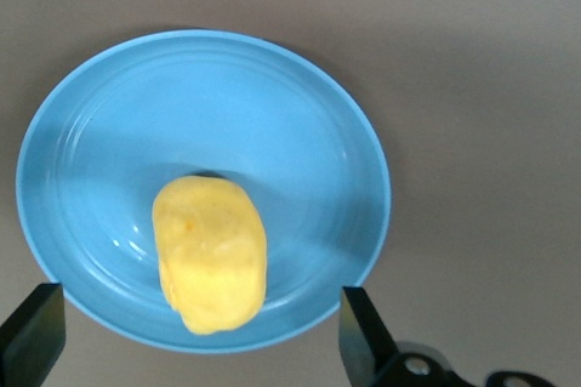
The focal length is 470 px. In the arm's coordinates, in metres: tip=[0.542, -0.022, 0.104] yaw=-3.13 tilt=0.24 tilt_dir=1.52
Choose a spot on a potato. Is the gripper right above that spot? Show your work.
Potato: at (211, 250)
Where the gripper would land: (217, 175)
Gap right in the picture ~ -0.002 m
Gap up in the picture ~ -0.026 m
Picture right, in the arm's axes = (cos(yaw), sin(yaw)) = (cos(-3.13), sin(-3.13)) = (-1.000, -0.012)
Picture up, in the arm's axes = (-sin(yaw), cos(yaw)) = (0.012, -1.000)
Move = gap right * picture right + gap up * picture up = -0.002 * (-1.000, -0.012) + (-0.026) * (0.012, -1.000) = (0.002, 0.026) m
Target = tip + move = (0.542, -0.022) + (0.002, 0.026) = (0.544, 0.004) m
Distance to move = sqrt(0.002**2 + 0.026**2) = 0.026 m
Lined up (within 0.02 m)? 0.026 >= 0.02, so no
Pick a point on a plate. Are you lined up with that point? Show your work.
Plate: at (307, 125)
Where the gripper would land: (217, 175)
Gap right in the picture ~ 0.047 m
Gap up in the picture ~ 0.027 m
Picture right, in the arm's axes = (cos(yaw), sin(yaw)) = (cos(-3.13), sin(-3.13)) = (-1.000, -0.012)
Picture up, in the arm's axes = (-sin(yaw), cos(yaw)) = (0.012, -1.000)
Move = gap right * picture right + gap up * picture up = 0.047 * (-1.000, -0.012) + 0.027 * (0.012, -1.000) = (-0.047, -0.028) m
Target = tip + move = (0.542, -0.022) + (-0.047, -0.028) = (0.495, -0.050) m
Distance to move = sqrt((-0.047)**2 + (-0.028)**2) = 0.055 m
Lined up (within 0.02 m)? 0.055 >= 0.02, so no
